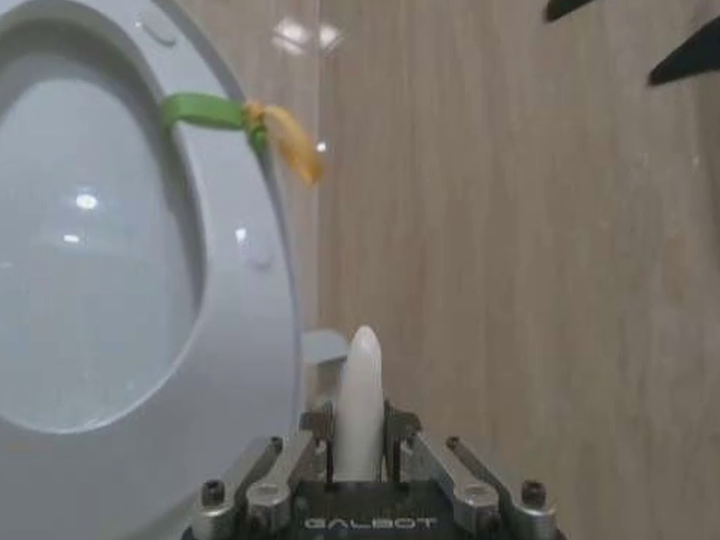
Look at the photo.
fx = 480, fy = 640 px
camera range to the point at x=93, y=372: 0.380 m
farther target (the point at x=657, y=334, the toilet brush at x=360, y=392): the point at x=657, y=334
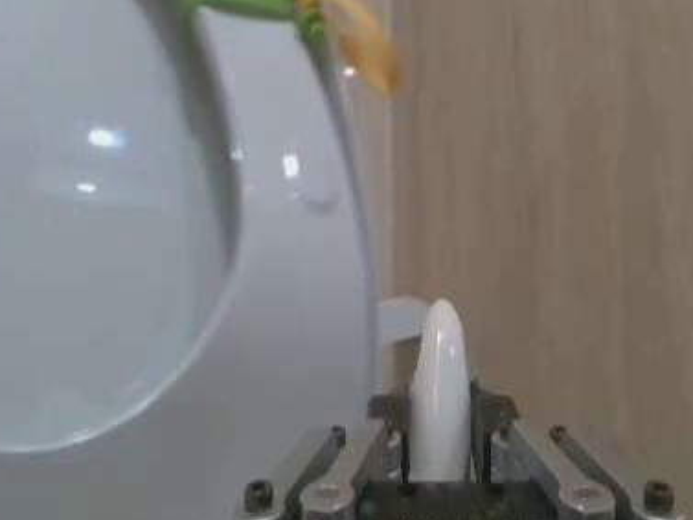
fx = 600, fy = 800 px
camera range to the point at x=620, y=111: 0.584 m
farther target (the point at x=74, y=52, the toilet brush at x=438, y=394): the point at x=74, y=52
